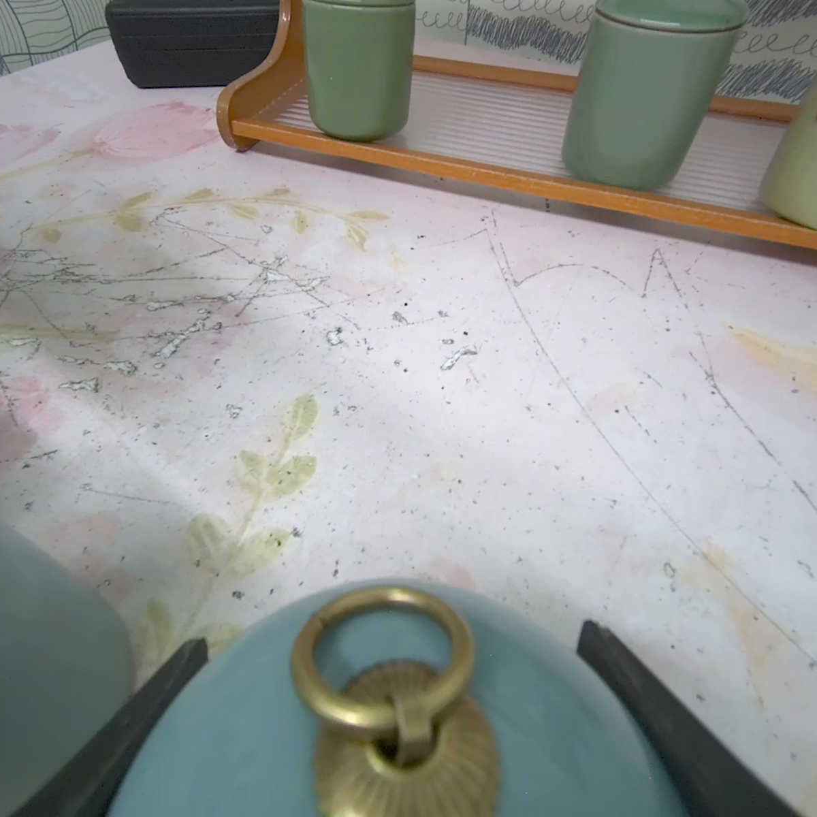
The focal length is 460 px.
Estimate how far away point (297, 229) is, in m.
0.308
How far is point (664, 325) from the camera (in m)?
0.250
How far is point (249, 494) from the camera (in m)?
0.192
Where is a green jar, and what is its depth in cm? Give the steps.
Position in the image: (658, 52)
Opposite edges: (580, 71), (710, 101)
Size in pixels = sqrt((710 - 580)**2 + (101 - 71)**2) = 133 px
True size ~ 7.5 cm
Distance = focal length * true size / size in pixels = 460 * 7.5 / 133 = 25.9 cm
